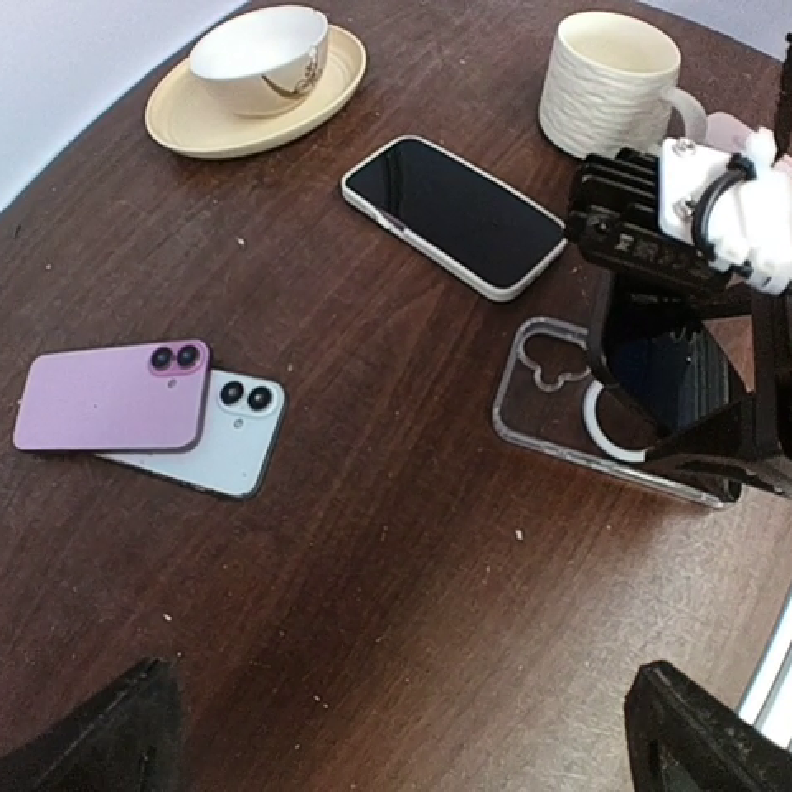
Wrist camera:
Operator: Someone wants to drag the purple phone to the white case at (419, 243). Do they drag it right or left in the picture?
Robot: Right.
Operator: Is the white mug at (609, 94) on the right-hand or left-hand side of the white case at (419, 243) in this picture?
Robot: Right.
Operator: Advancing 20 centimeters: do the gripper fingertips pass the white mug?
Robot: No.
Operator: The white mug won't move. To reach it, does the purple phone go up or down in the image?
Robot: Up.
